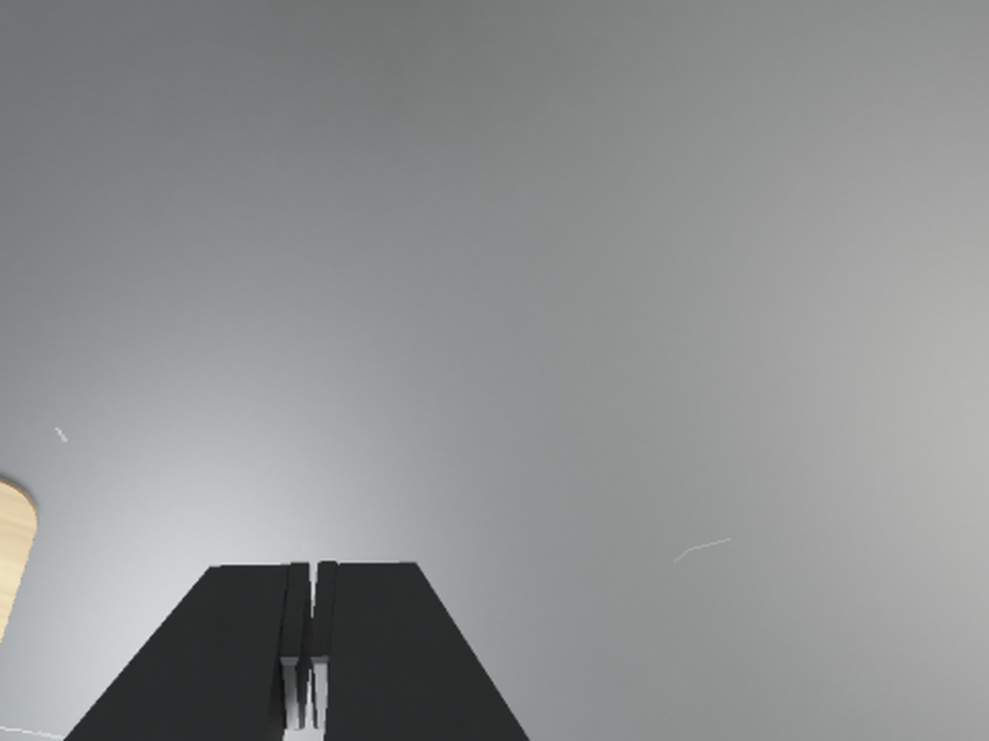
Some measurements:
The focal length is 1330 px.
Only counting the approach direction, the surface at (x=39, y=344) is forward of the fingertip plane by 0.092 metres.
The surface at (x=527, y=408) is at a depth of 0.236 metres.
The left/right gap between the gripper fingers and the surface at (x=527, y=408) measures 0.032 metres to the right.
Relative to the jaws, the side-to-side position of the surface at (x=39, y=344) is 0.053 metres to the left.
